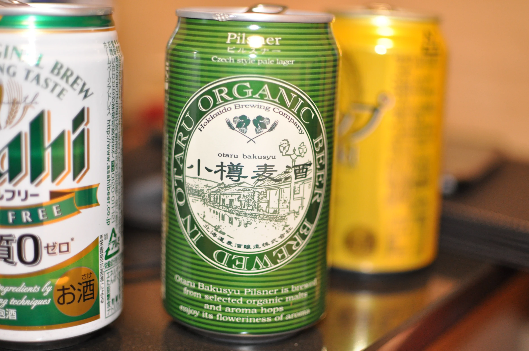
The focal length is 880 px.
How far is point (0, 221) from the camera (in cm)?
30.8
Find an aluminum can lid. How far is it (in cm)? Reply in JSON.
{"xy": [257, 14], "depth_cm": 31.1}
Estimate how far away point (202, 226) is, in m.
0.33
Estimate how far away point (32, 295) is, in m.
0.31
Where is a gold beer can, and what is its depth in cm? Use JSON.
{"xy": [388, 140], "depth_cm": 38.7}
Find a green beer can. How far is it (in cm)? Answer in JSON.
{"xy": [249, 171], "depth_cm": 31.7}
